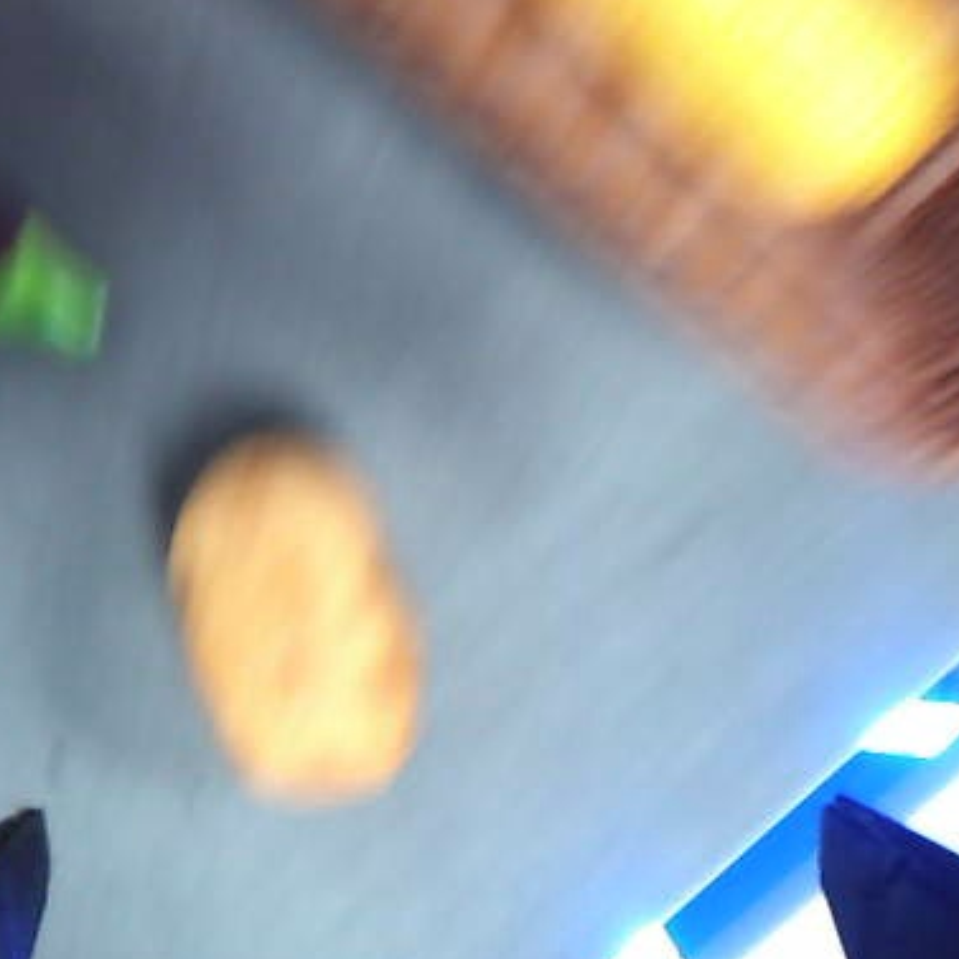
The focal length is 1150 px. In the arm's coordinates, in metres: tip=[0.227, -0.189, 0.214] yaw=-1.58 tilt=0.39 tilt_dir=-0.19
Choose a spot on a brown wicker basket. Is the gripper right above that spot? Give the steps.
Brown wicker basket: at (906, 306)
Where the gripper would land: (391, 730)
Error right in the image ≈ 0.147 m
Error up in the image ≈ 0.117 m
Image right, in the arm's axes = (cos(yaw), sin(yaw)) = (cos(-1.58), sin(-1.58)) = (-0.009, -1.000)
Image up, in the arm's axes = (-sin(yaw), cos(yaw)) = (1.000, -0.009)
Move = error right × image right + error up × image up = 0.147 × (-0.009, -1.000) + 0.117 × (1.000, -0.009) = (0.116, -0.148) m
Goal = tip + move = (0.227, -0.189) + (0.116, -0.148) = (0.343, -0.337) m
Length of the move = √(0.116² + (-0.148)²) = 0.188 m
Lined up (within 0.02 m)? 0.188 ≥ 0.02, so no
